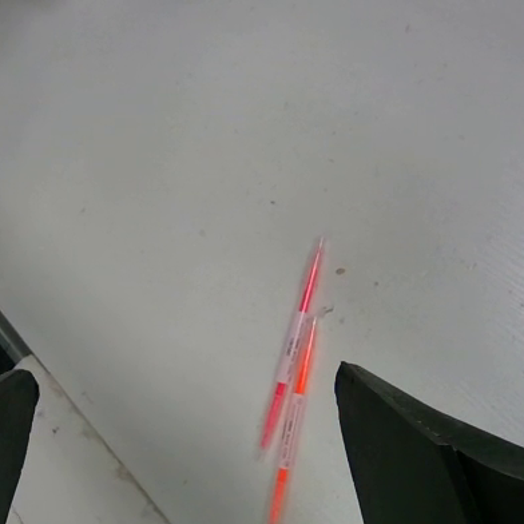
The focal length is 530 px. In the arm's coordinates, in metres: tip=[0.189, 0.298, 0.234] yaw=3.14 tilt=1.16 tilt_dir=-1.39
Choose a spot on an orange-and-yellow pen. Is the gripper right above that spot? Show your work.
Orange-and-yellow pen: pixel (300, 390)
Spot straight below the gripper: (328, 414)
Error right in the picture ≈ -0.016 m
Error up in the picture ≈ 0.016 m
Picture right, in the arm's axes = (cos(yaw), sin(yaw)) = (cos(3.14), sin(3.14)) = (-1.000, 0.002)
Picture up, in the arm's axes = (-sin(yaw), cos(yaw)) = (-0.002, -1.000)
Move = error right × picture right + error up × picture up = -0.016 × (-1.000, 0.002) + 0.016 × (-0.002, -1.000) = (0.016, -0.016) m
Target = tip + move = (0.189, 0.298) + (0.016, -0.016) = (0.205, 0.282) m
Distance to move = √(0.016² + (-0.016)²) = 0.023 m
Lined up (within 0.02 m)? 0.023 ≥ 0.02, so no
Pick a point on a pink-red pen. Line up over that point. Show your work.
Pink-red pen: pixel (288, 357)
Spot straight below the gripper: (328, 414)
Error right in the picture ≈ -0.023 m
Error up in the picture ≈ 0.038 m
Picture right, in the arm's axes = (cos(yaw), sin(yaw)) = (cos(3.14), sin(3.14)) = (-1.000, 0.002)
Picture up, in the arm's axes = (-sin(yaw), cos(yaw)) = (-0.002, -1.000)
Move = error right × picture right + error up × picture up = -0.023 × (-1.000, 0.002) + 0.038 × (-0.002, -1.000) = (0.023, -0.038) m
Target = tip + move = (0.189, 0.298) + (0.023, -0.038) = (0.212, 0.260) m
Distance to move = √(0.023² + (-0.038)²) = 0.044 m
Lined up before moving (within 0.02 m)? 0.044 ≥ 0.02, so no
